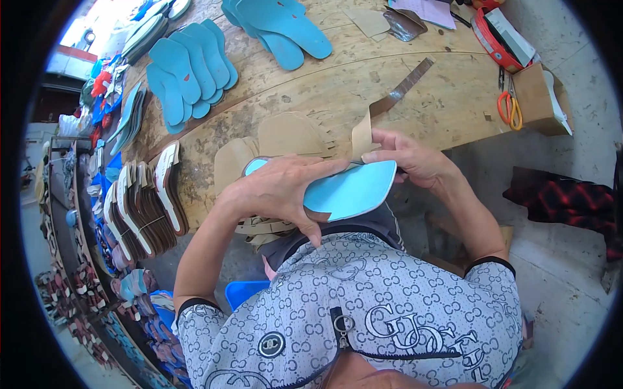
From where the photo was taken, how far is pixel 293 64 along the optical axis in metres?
0.35

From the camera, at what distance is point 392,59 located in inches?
13.83

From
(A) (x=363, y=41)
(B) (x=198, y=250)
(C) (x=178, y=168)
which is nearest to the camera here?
(B) (x=198, y=250)

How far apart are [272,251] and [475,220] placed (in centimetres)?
46.1

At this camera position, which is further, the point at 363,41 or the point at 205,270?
the point at 363,41

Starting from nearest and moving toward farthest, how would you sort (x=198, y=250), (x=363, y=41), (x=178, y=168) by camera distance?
1. (x=198, y=250)
2. (x=363, y=41)
3. (x=178, y=168)

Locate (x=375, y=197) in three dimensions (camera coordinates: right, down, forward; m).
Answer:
(0.050, 0.002, 0.196)

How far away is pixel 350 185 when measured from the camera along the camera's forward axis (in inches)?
9.44

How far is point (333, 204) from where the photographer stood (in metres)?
0.24

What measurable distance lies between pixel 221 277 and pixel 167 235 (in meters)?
1.08

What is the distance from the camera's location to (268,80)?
37.2 cm

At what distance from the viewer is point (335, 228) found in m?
0.45

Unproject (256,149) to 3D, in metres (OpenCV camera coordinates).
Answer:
(-0.138, -0.090, 0.375)

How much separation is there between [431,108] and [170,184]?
0.63 meters

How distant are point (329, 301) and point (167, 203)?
45.2 centimetres

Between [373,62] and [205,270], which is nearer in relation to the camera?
[205,270]

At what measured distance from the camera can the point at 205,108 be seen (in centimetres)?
37.2

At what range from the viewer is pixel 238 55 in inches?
14.57

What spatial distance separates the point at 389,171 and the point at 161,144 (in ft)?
1.88

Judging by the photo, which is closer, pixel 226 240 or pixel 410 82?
pixel 226 240

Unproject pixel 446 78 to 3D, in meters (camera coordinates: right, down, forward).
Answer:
(0.285, -0.274, 0.346)

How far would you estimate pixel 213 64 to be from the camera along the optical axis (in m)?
0.34

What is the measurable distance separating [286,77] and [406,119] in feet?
0.88
